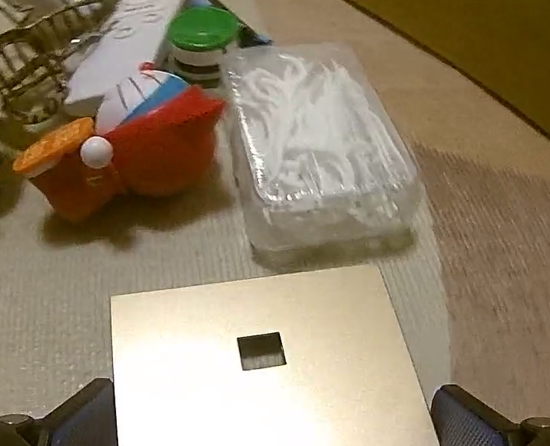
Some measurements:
The segment joining the spot at pixel <13, 234> and the gold TP-LINK box near <272, 406> has a length of 0.12 m.
Of the spot at pixel <222, 277> and the gold TP-LINK box near <272, 406>, the lower depth value goes to the gold TP-LINK box near <272, 406>.
The extra depth of the spot at pixel <13, 234> over the spot at pixel <244, 370> is 0.06 m.
The depth of the spot at pixel <163, 232> is 0.20 m.
Comparing how far the spot at pixel <392, 423> and the spot at pixel <414, 253> are from the camera, the nearer is the spot at pixel <392, 423>.
